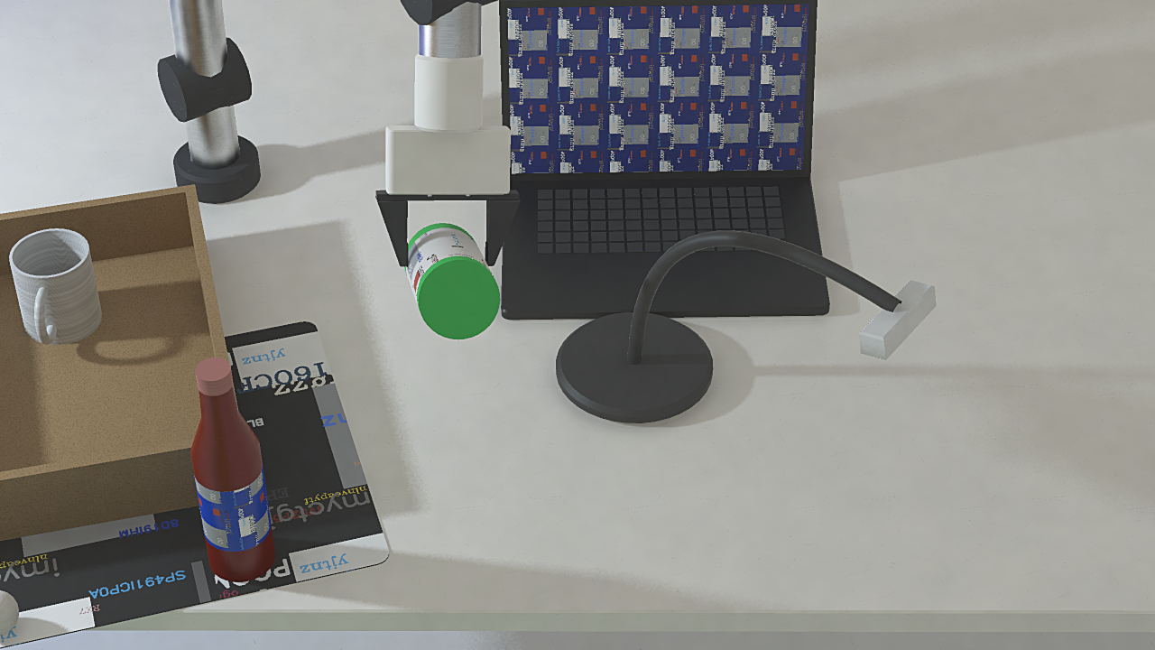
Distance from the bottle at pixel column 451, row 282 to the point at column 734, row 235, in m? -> 0.29 meters or so.
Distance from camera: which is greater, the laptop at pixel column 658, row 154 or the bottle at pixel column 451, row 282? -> The laptop sits farther back.
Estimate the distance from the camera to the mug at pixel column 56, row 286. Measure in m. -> Around 2.18 meters.
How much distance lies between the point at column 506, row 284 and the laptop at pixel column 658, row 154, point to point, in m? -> Around 0.25 meters.
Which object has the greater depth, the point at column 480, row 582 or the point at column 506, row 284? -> The point at column 506, row 284 is deeper.
